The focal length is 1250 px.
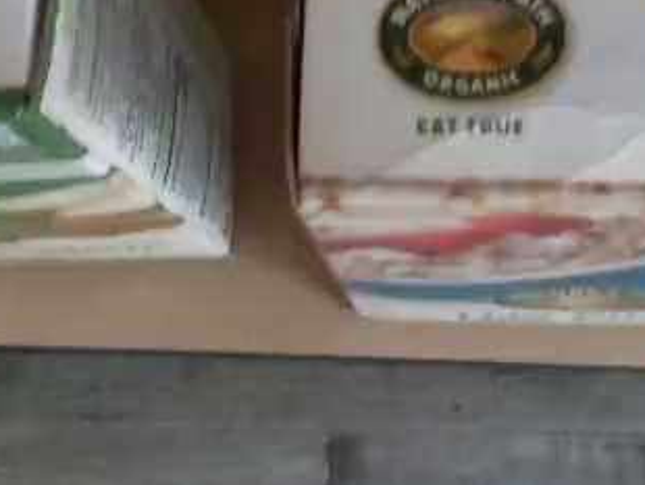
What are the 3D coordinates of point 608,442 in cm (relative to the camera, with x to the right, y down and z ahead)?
(10.5, 7.3, 46.0)

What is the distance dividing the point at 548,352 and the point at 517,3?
0.215 meters

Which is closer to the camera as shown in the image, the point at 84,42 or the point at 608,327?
the point at 84,42

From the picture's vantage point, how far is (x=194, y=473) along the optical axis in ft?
1.551

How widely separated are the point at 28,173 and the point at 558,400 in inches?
10.74

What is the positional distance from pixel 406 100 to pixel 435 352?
0.693 feet

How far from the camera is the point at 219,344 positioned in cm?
39.8

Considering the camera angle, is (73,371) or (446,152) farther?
(73,371)

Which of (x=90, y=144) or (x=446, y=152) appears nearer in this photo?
(x=446, y=152)

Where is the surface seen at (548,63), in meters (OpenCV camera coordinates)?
(0.035, -0.027, 0.189)

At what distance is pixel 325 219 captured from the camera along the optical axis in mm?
205

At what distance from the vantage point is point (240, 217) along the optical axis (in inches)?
15.63

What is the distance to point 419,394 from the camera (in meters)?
0.468

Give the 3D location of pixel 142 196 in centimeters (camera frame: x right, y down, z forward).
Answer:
(-3.9, -1.0, 27.8)

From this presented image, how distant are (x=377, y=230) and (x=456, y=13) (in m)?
0.044

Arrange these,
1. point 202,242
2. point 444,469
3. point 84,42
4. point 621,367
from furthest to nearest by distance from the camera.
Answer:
point 444,469 > point 621,367 > point 202,242 > point 84,42

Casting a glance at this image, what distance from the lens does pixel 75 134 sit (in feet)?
0.722

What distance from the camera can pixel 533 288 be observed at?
289 millimetres

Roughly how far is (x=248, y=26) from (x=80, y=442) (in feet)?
0.572

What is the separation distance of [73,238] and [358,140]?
0.497 ft

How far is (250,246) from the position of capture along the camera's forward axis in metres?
0.397

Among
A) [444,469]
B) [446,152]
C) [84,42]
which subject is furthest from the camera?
[444,469]

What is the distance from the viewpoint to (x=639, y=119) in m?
0.187
